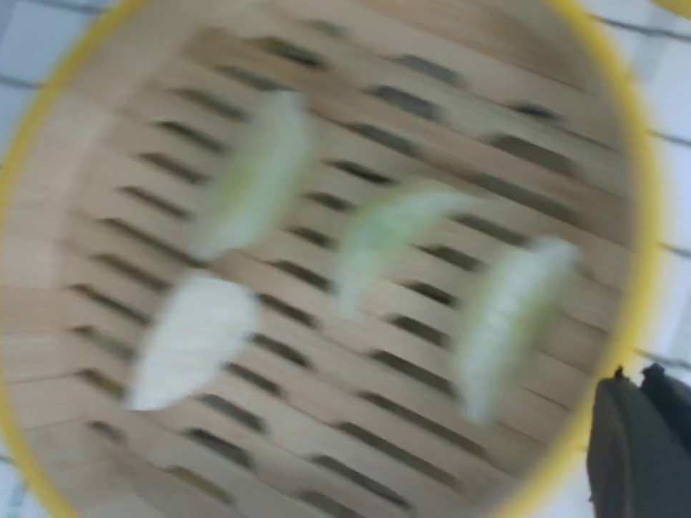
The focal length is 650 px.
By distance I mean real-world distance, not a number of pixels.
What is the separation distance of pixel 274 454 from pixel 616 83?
16.6cm

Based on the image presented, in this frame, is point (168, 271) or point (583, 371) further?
point (168, 271)

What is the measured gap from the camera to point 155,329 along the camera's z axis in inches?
9.47

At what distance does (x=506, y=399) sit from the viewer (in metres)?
0.211

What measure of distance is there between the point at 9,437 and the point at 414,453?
130 mm

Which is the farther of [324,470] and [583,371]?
[324,470]

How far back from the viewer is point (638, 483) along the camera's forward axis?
0.262ft

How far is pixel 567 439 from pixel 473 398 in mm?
32

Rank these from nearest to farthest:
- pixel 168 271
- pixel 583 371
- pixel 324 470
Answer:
pixel 583 371
pixel 324 470
pixel 168 271

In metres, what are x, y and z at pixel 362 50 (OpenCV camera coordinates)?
(0.006, -0.074, 0.234)

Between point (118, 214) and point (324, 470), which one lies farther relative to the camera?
point (118, 214)

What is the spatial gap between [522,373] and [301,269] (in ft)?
0.277

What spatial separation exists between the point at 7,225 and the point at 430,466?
6.44 inches

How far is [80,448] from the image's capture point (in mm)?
230

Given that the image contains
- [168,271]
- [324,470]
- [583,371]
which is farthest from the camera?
[168,271]

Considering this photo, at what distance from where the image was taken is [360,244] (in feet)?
0.723

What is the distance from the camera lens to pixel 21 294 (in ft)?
0.765

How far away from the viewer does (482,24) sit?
22.1cm

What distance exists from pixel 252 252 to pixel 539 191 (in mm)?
103

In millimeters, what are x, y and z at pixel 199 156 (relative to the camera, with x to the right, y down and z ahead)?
(-55, -38, 248)

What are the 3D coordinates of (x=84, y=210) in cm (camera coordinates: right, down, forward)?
(-10.0, -1.9, 25.7)

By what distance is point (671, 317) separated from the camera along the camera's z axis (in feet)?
0.729

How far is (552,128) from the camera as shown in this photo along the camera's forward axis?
0.214 m
